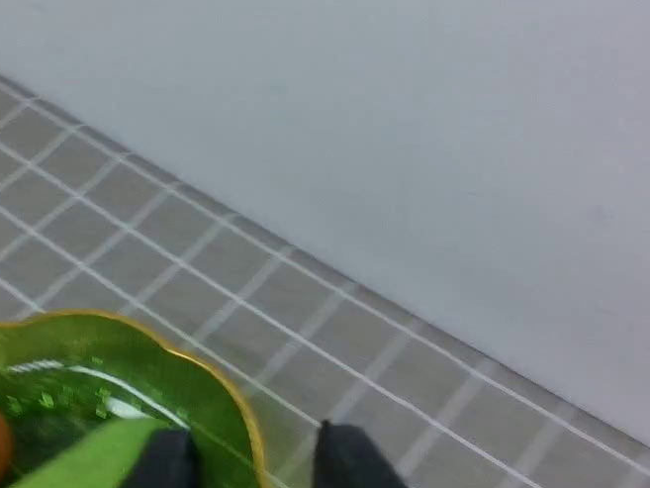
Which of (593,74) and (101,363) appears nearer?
(593,74)

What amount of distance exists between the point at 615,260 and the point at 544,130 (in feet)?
0.230

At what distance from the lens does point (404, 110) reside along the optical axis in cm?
38.6

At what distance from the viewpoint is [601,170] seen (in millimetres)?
350

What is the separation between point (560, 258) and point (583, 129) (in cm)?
8.0

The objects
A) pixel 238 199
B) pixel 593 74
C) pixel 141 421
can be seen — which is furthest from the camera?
pixel 238 199

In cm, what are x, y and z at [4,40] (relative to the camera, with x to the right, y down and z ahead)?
(-20.4, -13.1, 55.6)

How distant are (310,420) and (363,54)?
0.624 feet

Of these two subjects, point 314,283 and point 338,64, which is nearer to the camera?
point 338,64

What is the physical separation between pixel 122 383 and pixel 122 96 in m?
0.179

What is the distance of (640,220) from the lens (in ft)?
1.179

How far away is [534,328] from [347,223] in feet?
0.346

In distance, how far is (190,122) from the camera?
19.45 inches

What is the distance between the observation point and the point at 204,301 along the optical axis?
1.638 ft

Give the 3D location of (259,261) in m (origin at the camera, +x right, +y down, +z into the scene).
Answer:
(-0.038, 0.010, 0.519)

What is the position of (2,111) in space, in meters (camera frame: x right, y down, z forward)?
(-0.215, -0.089, 0.581)

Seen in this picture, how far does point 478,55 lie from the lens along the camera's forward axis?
343 mm

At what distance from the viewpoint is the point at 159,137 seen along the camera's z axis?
52.5 centimetres

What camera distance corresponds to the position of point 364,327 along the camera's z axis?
500 millimetres

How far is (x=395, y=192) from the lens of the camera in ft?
1.419

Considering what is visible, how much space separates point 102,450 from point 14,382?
7.5 centimetres

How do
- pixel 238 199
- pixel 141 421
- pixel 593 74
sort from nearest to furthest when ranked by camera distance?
pixel 593 74 → pixel 141 421 → pixel 238 199
